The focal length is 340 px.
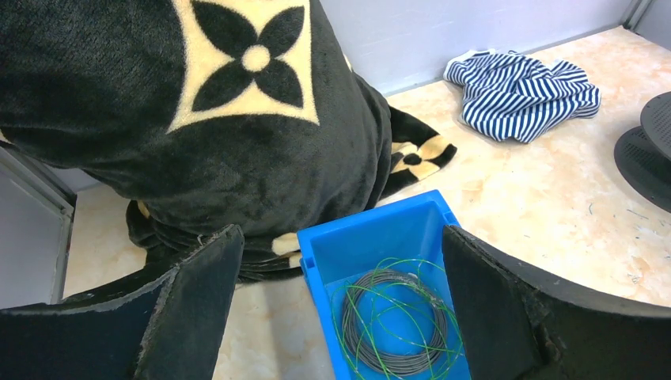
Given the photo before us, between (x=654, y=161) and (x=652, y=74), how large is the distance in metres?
0.25

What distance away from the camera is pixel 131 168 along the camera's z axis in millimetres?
295

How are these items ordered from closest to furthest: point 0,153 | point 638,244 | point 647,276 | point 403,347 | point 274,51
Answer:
point 274,51, point 403,347, point 647,276, point 638,244, point 0,153

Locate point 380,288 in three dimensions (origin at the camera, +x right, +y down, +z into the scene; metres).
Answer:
(0.046, 0.117, 0.406)

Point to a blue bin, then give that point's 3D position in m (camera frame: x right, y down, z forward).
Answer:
[372,238], at (0.033, 0.052, 0.363)

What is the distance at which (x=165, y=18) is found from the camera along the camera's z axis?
0.23 m

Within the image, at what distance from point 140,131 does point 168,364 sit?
0.763 feet

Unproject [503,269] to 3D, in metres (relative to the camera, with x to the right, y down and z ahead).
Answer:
(0.045, 0.022, 0.094)

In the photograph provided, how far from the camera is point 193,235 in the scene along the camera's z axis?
0.39m

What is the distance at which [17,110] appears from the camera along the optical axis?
0.25 metres

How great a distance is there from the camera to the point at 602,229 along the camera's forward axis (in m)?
0.43

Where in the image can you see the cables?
(399, 324)

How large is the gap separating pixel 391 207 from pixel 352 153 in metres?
0.08

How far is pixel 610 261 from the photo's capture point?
0.41 m

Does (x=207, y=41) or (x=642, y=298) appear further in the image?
(x=642, y=298)

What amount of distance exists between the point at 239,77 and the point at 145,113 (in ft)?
0.25

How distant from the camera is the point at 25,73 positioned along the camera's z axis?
22.8 centimetres

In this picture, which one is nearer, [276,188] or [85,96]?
[85,96]

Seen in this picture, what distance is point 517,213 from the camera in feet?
1.50
